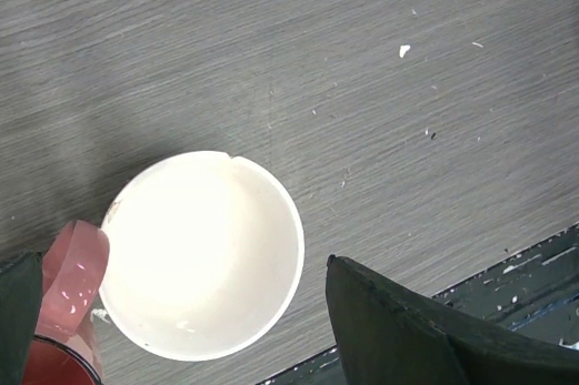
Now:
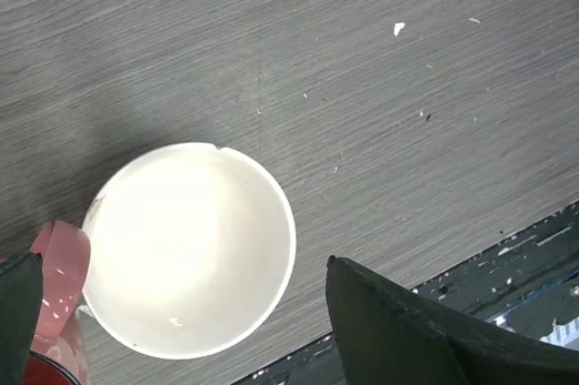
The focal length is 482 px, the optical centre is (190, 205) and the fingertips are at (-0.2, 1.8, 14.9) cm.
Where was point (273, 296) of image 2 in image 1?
[281, 304]
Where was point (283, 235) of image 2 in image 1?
[292, 245]
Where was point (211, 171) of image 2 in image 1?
[224, 179]
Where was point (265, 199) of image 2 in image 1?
[275, 208]
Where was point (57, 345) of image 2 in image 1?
[75, 336]
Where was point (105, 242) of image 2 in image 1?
[121, 246]
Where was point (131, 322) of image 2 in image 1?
[145, 323]
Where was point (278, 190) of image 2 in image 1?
[288, 200]
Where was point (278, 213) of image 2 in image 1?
[288, 223]
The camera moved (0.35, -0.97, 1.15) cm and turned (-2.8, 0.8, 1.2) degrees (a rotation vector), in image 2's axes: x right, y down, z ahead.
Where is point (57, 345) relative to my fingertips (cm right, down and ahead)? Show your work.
In image 1: (75, 336)
Lens distortion: small
Without the rotation = (75, 336) rotated by (2.8, -0.8, -1.2) degrees = (72, 314)
Parallax in y = 314 - 345 = -31 px
Pixels from centre = 314 - 205 = 109 px
Depth = (focal length * move down - pixels from centre * move ahead) / parallax = (482 * (-0.97) - 109 * 1.15) / (-31) = (-467.54 - 125.35) / (-31) = -592.89 / (-31) = 19.1 cm
Right of the camera = (x - centre x) * depth / focal length = (57 - 190) * 19.1 / 482 = -5.3 cm
Down from the camera = (y - centre y) * depth / focal length = (345 - 205) * 19.1 / 482 = 5.5 cm
Offset = (right, down, depth) - fingertips = (-5.3, 5.5, 19.1) - (-0.2, 1.8, 14.9) = (-5.1, 3.7, 4.2) cm
If I closed now, would that point be between the fingertips? no
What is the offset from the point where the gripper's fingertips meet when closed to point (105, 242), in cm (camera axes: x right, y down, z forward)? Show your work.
In image 1: (121, 246)
Lens distortion: small
Without the rotation = (121, 246) rotated by (2.8, -0.8, -1.2) degrees = (115, 224)
Parallax in y = 224 - 242 = -18 px
Pixels from centre = 224 - 205 = 19 px
Depth = (focal length * move down - pixels from centre * move ahead) / parallax = (482 * (-0.97) - 19 * 1.15) / (-18) = (-467.54 - 21.85) / (-18) = -489.39 / (-18) = 27.2 cm
Right of the camera = (x - centre x) * depth / focal length = (105 - 190) * 27.2 / 482 = -4.8 cm
Down from the camera = (y - centre y) * depth / focal length = (242 - 205) * 27.2 / 482 = 2.1 cm
Offset = (right, down, depth) - fingertips = (-4.8, 2.1, 27.2) - (-0.2, 1.8, 14.9) = (-4.6, 0.3, 12.3) cm
If I closed now, would that point be between the fingertips? no
